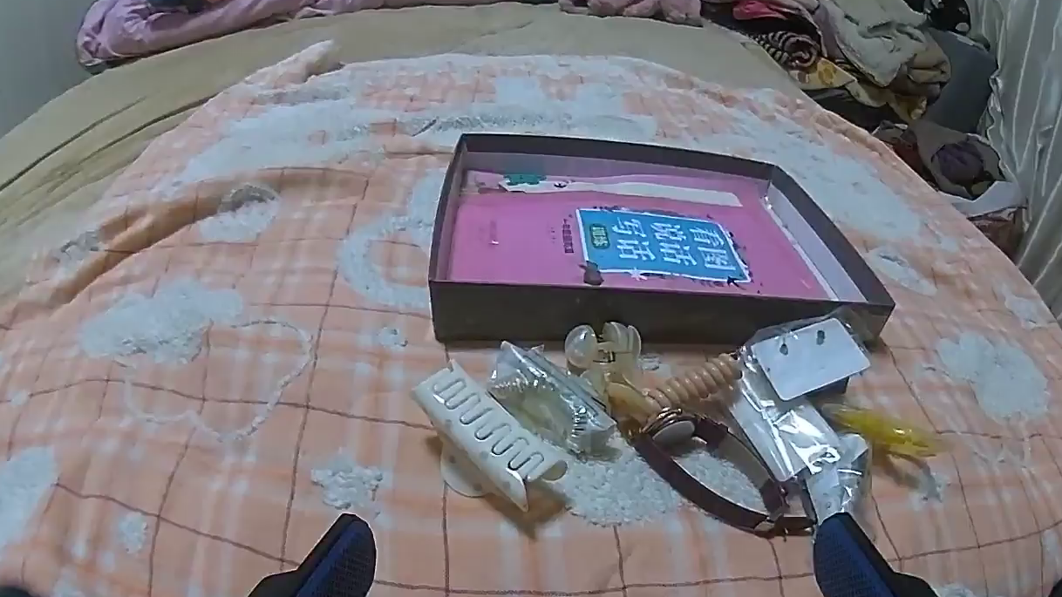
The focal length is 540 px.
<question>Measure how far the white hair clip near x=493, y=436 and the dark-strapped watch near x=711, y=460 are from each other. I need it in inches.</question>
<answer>~4.6in</answer>
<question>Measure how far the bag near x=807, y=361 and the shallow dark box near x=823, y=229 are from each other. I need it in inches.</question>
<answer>~7.4in</answer>
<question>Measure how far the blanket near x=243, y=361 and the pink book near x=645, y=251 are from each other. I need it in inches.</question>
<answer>~11.0in</answer>
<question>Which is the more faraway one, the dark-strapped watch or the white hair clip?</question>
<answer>the dark-strapped watch</answer>
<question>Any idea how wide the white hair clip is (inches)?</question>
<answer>~1.1in</answer>
